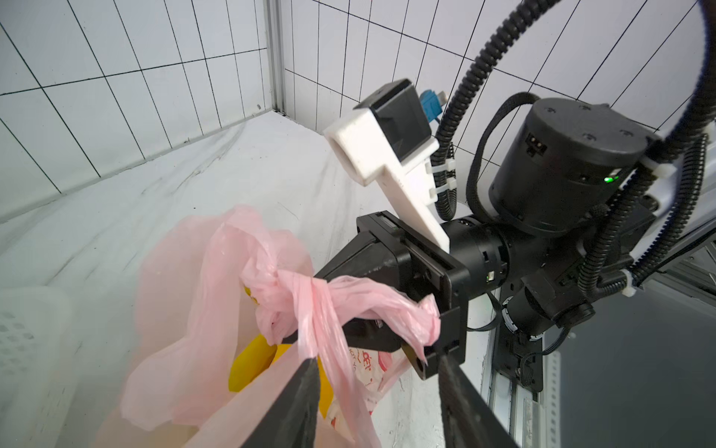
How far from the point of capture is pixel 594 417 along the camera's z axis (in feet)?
1.160

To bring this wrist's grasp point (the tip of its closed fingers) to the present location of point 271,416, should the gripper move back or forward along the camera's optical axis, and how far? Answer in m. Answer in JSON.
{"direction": "back", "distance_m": 0.033}

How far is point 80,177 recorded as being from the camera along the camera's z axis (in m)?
0.427

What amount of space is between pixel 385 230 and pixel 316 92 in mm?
662

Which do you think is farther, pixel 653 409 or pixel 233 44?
pixel 233 44

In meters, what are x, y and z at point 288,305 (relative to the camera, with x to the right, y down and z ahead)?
(-0.041, 0.039, 0.128)

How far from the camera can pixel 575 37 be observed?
43.6 centimetres

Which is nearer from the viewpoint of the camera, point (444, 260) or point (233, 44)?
point (444, 260)

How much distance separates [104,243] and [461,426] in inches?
19.85

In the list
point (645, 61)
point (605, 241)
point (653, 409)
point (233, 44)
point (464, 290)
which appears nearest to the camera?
point (464, 290)

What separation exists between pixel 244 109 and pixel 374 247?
2.296 feet

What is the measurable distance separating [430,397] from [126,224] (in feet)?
1.663

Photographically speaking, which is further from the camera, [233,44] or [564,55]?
[233,44]

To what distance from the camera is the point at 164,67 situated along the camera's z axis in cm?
48.5

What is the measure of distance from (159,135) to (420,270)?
638 millimetres

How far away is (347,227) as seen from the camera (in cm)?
48.0

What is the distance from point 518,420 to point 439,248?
13.10 inches

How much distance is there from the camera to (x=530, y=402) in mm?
348

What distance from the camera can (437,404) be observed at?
1.056 ft

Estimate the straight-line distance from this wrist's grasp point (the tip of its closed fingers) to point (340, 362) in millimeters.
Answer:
22

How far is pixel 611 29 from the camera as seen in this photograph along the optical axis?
1.362ft

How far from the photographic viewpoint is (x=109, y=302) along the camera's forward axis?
0.314m

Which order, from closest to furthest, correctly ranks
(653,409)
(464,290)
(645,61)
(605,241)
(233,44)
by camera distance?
1. (464,290)
2. (605,241)
3. (653,409)
4. (645,61)
5. (233,44)

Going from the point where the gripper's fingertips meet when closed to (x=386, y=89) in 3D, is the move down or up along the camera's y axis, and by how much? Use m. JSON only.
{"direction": "up", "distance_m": 0.112}

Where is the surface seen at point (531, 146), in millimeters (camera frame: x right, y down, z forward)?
(95, -43, 148)

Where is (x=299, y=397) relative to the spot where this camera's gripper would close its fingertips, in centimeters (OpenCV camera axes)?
(-2.1, -0.3, -2.2)

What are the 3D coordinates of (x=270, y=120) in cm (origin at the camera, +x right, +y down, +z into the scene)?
(-26.6, -26.2, 67.2)
